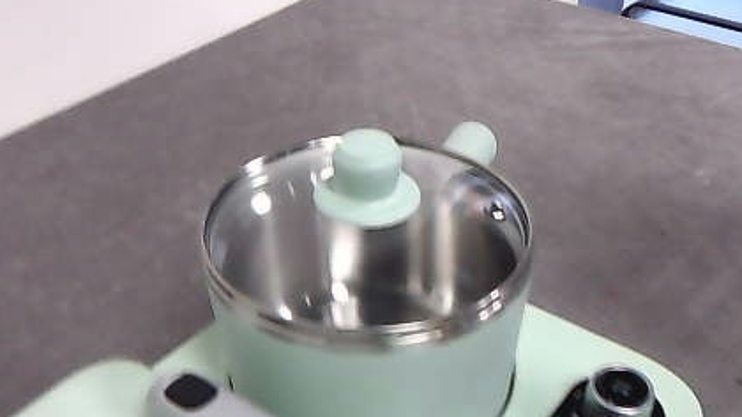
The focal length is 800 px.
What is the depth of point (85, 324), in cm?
54.3
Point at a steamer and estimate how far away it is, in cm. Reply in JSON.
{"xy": [357, 375], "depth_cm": 33.7}
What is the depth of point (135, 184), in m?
0.67
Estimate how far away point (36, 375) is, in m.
0.51
